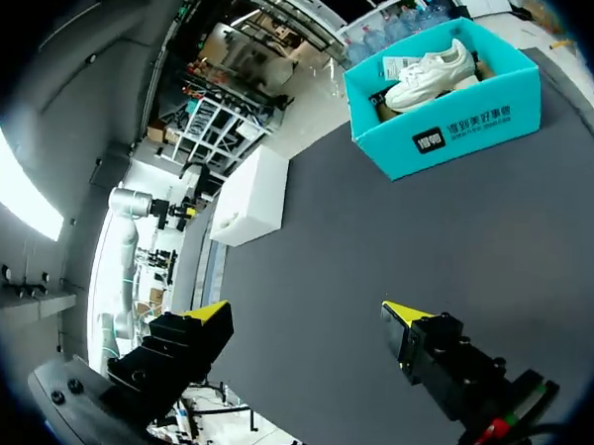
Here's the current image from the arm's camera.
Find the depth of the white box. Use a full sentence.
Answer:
From the lens, the white box is about 0.680 metres away.
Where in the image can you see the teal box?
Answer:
(446,125)
